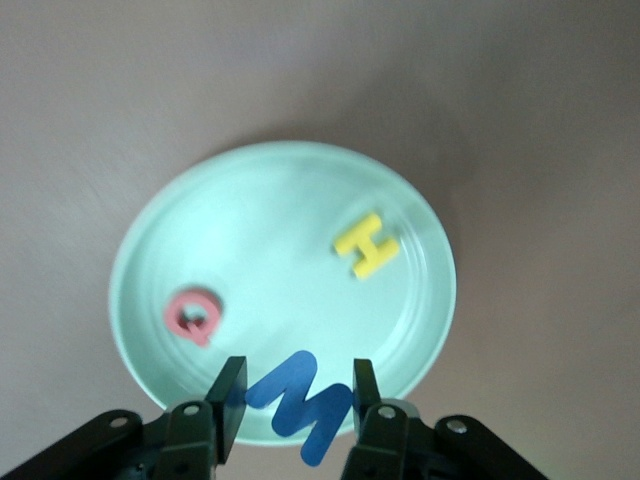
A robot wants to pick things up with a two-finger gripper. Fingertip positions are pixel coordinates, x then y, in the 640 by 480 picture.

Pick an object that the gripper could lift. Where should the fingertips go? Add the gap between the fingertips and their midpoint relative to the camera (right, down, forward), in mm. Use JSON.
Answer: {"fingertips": [[322, 129], [327, 268]], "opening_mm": 82, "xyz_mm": [1, -23, 220]}

